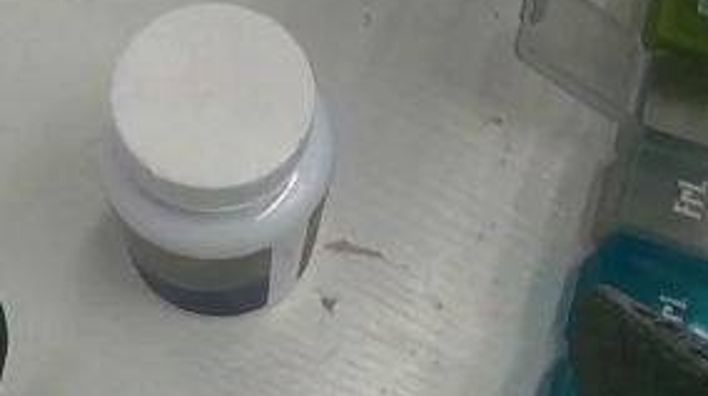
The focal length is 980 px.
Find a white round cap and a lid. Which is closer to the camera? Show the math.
White round cap: at (215, 93), depth ≈ 18.4 cm
Lid: at (681, 195), depth ≈ 24.9 cm
Depths: 18.4 < 24.9
Closer to the camera: white round cap
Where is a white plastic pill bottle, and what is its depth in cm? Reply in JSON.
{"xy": [215, 158], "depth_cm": 18.0}
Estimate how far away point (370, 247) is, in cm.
26.5
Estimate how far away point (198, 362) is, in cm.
25.2
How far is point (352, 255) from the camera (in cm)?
26.4
